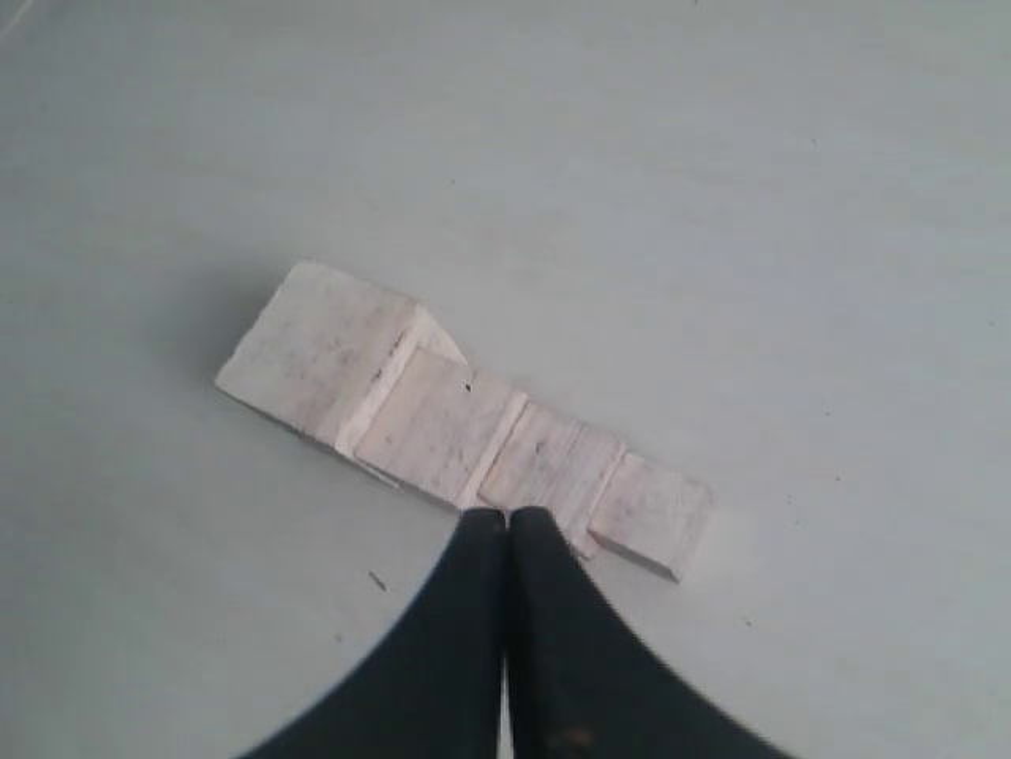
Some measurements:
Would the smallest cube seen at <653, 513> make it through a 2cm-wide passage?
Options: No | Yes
No

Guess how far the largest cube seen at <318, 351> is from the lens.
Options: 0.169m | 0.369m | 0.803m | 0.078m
0.369m

